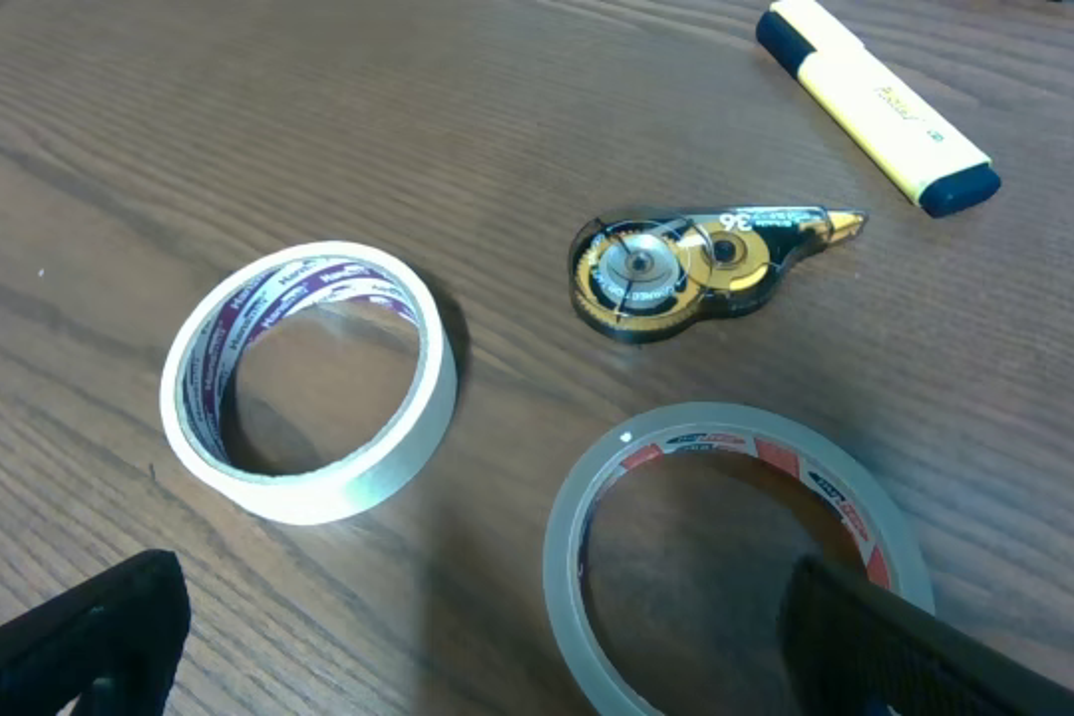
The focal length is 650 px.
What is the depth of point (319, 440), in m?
0.210
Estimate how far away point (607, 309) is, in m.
0.212
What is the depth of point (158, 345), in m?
0.240
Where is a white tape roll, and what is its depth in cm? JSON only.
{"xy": [325, 271], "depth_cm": 22.7}
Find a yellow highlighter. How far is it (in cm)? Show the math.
Pixel: (925, 156)
Edge pixels: (851, 134), (899, 81)
Apparent size = √((899 − 851)² + (134 − 81)²) = 72 px
Physical size ≈ 2.5 cm
Depth = focal length × physical size ÷ apparent size = 650 × 2.5 ÷ 72 = 22.6 cm
